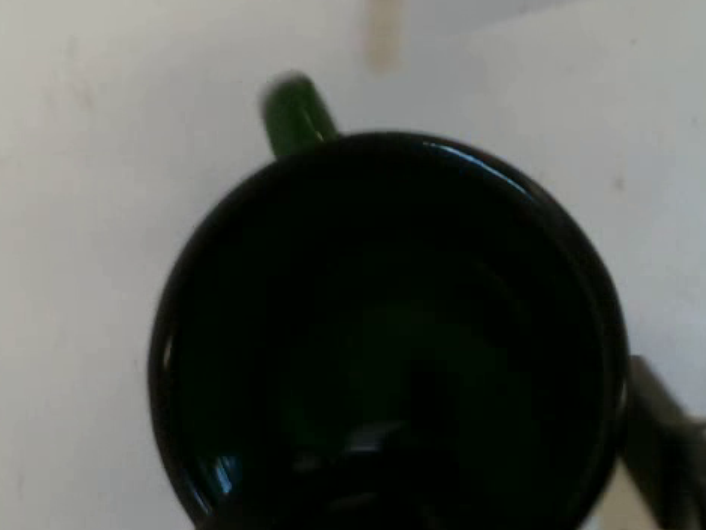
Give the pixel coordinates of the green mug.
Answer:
(386, 325)

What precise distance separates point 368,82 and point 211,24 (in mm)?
60

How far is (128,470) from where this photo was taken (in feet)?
0.894

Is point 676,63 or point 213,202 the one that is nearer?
point 676,63

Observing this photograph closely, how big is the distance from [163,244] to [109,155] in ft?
0.125

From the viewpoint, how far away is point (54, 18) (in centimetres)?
31.8

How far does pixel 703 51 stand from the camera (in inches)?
9.67

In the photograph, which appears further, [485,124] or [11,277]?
[11,277]

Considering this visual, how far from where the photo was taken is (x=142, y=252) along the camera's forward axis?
287mm

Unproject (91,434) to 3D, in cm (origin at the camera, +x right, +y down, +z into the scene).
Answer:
(-7.9, 5.1, 27.9)

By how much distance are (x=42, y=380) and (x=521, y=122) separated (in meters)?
0.167

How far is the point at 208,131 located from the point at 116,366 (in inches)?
3.10

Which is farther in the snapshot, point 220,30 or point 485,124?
point 220,30

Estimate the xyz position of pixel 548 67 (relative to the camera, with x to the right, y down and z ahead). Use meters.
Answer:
(0.056, -0.057, 0.259)

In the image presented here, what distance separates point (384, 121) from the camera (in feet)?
0.891

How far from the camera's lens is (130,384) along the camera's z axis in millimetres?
279

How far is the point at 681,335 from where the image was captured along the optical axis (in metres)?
0.232

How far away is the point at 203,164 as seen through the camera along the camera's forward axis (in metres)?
0.287
